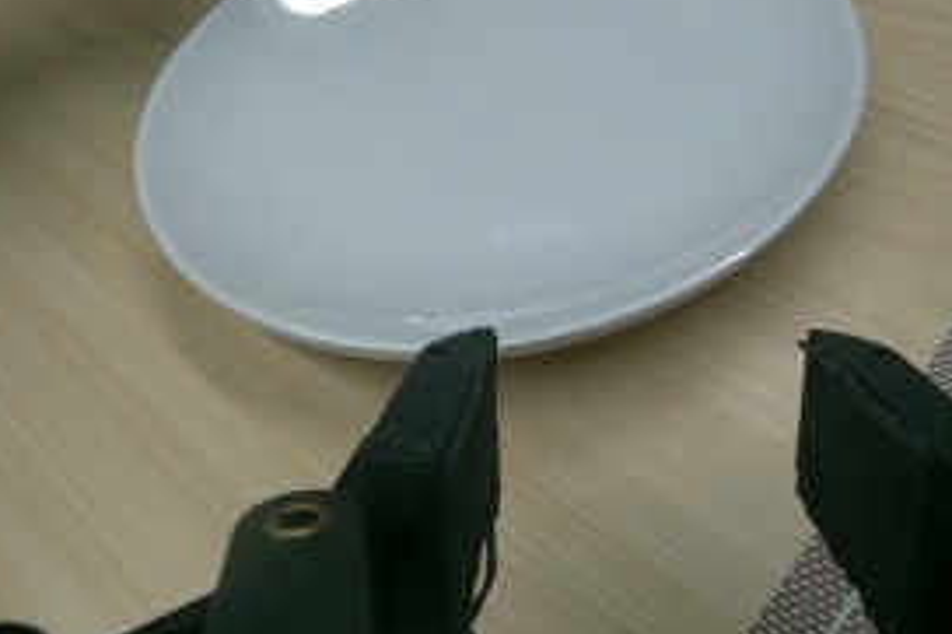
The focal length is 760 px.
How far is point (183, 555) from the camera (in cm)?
16.6
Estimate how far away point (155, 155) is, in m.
0.21
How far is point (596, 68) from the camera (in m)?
0.24
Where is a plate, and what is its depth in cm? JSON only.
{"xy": [498, 117], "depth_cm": 23.4}
